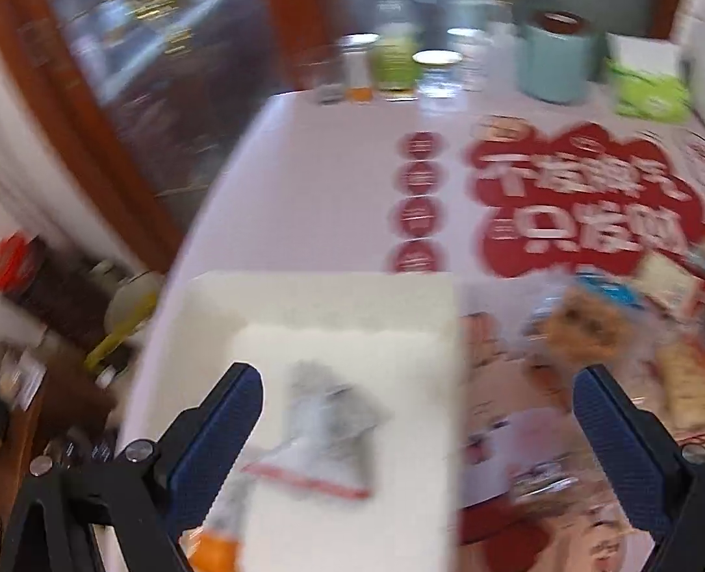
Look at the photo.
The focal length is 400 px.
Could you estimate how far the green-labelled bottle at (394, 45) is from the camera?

Somewhere near 51.1 cm.

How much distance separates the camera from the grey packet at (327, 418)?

Roughly 29.8 cm from the viewpoint.

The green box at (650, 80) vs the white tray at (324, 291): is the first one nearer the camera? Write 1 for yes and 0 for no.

0

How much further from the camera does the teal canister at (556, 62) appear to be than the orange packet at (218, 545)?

17.6 cm.

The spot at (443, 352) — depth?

Close to 35.4 cm.

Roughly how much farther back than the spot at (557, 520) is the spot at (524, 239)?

15.0 cm farther.

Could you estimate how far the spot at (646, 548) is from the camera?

Its depth is about 20.9 cm.

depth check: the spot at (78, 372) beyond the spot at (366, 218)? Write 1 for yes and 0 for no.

1

